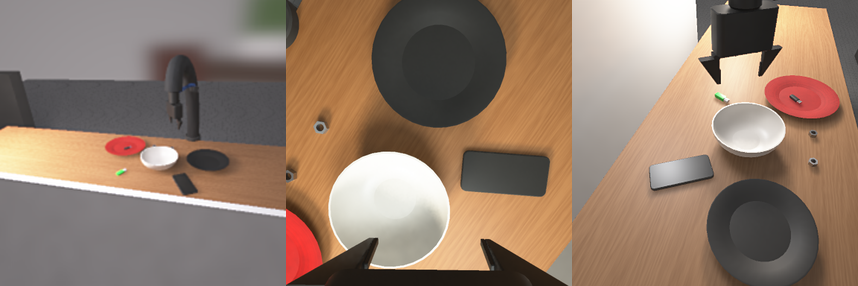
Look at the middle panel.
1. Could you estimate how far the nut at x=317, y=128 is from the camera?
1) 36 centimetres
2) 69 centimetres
1
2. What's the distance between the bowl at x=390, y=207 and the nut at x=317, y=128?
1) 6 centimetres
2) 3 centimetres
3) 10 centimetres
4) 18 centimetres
4
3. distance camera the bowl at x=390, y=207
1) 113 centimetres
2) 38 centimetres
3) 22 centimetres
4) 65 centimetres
2
